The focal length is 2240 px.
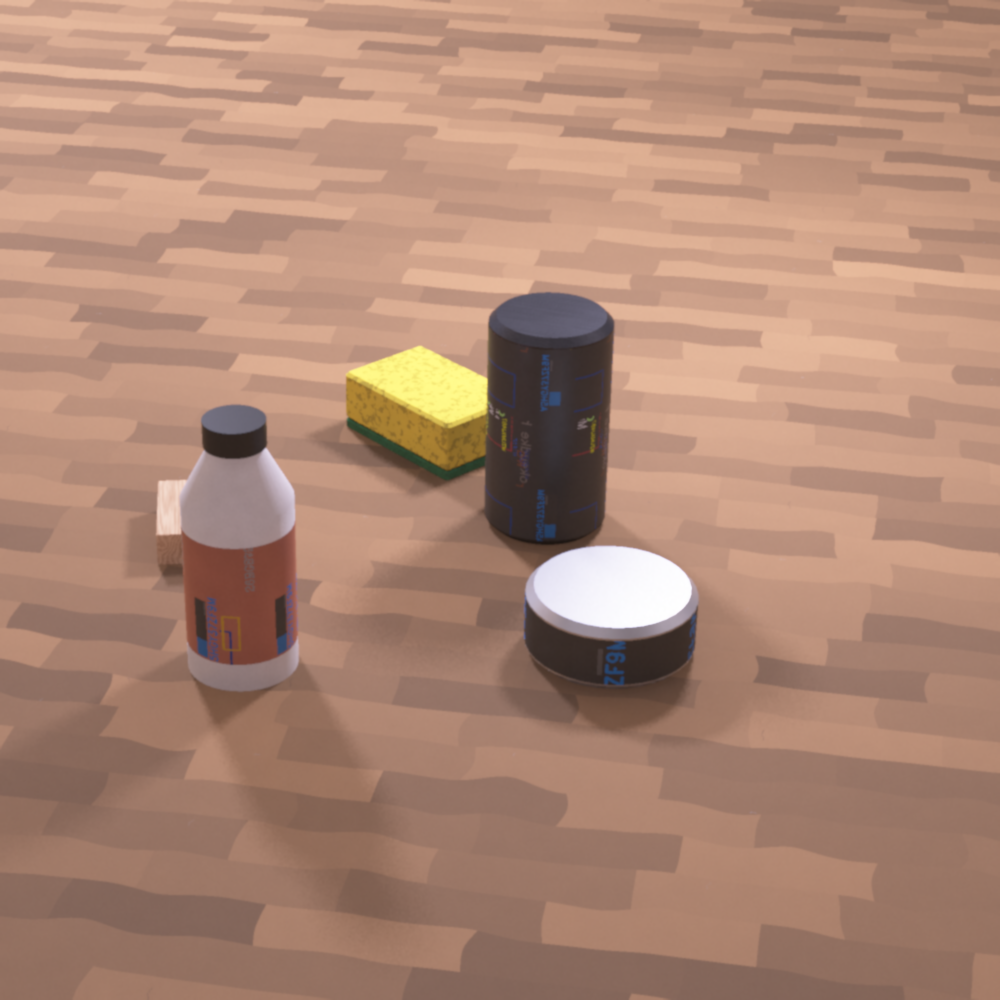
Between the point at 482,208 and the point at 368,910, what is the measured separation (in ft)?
2.608

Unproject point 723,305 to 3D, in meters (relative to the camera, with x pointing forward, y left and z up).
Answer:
(1.485, -0.148, 0.129)

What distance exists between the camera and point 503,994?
0.889 meters

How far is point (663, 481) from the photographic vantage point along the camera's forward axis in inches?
49.92

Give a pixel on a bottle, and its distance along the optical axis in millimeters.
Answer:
(239, 557), 1038 millimeters

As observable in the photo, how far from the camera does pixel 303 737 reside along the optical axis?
1.041m

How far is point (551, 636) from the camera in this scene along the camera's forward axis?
107.7cm

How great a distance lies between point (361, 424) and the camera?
1.309 metres

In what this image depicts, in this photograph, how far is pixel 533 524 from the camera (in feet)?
3.912

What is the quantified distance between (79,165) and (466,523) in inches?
24.16

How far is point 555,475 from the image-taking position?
46.36 inches

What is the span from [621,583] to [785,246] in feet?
1.783

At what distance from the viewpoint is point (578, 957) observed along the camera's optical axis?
2.985 feet

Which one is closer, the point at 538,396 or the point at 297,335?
the point at 538,396

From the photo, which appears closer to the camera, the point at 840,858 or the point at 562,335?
the point at 840,858

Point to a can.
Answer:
[548, 417]

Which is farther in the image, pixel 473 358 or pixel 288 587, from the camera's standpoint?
pixel 473 358

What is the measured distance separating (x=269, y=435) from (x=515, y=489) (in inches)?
7.46

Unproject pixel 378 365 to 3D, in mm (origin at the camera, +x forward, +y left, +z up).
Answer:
(1310, 71, 79)
